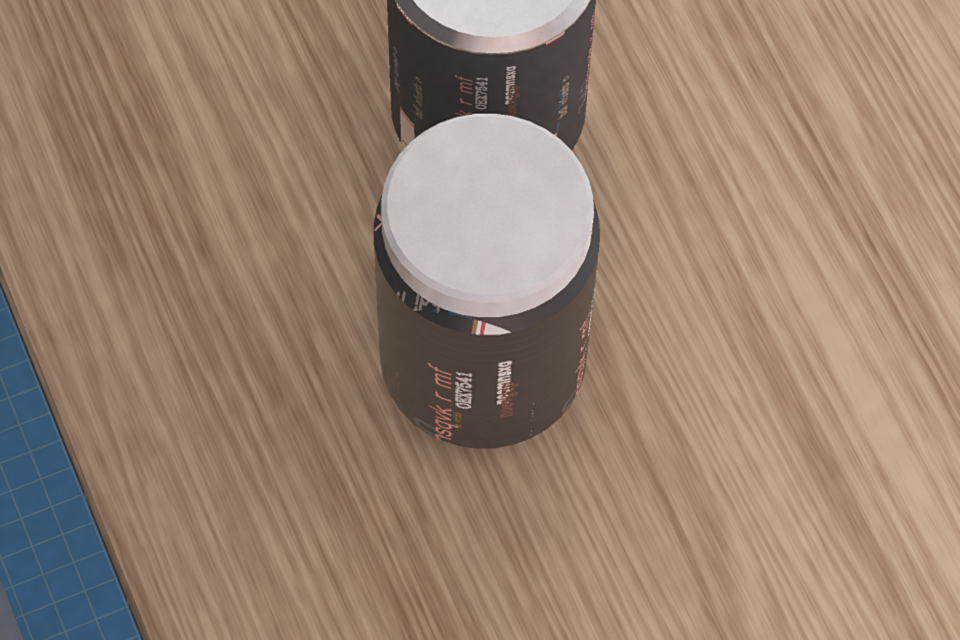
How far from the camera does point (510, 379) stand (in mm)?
934

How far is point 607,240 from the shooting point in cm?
102.9

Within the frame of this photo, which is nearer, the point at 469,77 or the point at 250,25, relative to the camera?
the point at 469,77

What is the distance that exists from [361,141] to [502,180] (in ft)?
0.51

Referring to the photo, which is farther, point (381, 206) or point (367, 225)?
point (367, 225)

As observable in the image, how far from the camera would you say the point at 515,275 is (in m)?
0.89

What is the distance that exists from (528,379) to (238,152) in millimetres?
172

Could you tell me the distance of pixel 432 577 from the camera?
97.2 cm

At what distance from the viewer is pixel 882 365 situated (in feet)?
3.31

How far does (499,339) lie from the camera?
902 millimetres

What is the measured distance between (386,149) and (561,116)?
0.257 ft

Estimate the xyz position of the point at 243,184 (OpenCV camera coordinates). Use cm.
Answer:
(-8.9, -5.1, 103.7)

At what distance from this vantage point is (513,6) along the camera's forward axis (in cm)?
94.3

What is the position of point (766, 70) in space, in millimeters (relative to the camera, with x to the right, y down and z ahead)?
(110, -96, 1061)

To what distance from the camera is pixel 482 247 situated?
889 millimetres

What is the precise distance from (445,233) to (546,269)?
35 millimetres

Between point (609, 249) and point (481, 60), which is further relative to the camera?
point (609, 249)

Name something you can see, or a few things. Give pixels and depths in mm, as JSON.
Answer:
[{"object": "jar", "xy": [485, 279], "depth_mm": 884}]
